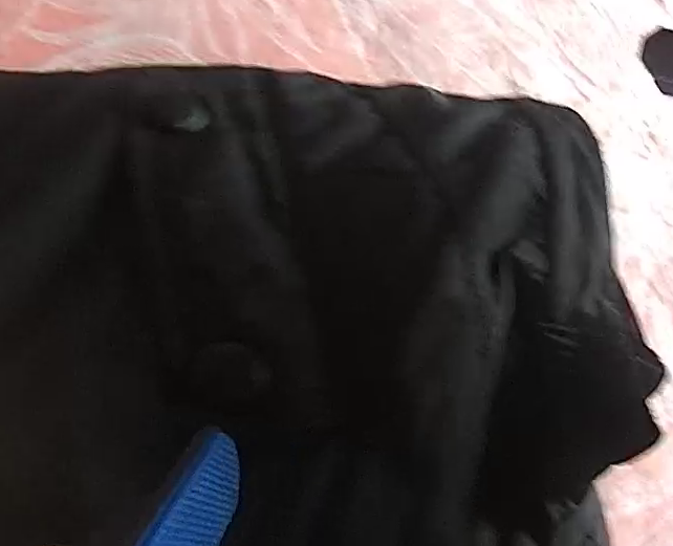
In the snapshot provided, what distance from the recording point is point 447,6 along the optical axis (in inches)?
17.40

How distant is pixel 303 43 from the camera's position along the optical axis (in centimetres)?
36.9

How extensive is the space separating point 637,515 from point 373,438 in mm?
172

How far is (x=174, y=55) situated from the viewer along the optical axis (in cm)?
33.2

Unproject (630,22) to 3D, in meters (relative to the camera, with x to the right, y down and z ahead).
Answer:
(0.286, -0.253, 0.561)

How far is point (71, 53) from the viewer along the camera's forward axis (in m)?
0.31

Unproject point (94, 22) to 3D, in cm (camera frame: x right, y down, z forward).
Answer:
(-14.0, -13.5, 32.3)

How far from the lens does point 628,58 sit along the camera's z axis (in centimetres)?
51.8

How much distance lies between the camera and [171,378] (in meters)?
0.22

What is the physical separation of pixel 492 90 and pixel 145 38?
0.748 feet

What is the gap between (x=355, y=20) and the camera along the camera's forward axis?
396 millimetres

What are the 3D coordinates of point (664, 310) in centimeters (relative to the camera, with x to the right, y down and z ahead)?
(21.0, 2.6, 37.9)

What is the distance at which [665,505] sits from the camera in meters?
0.30

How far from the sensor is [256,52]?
353 millimetres

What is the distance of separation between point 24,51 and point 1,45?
0.58 inches
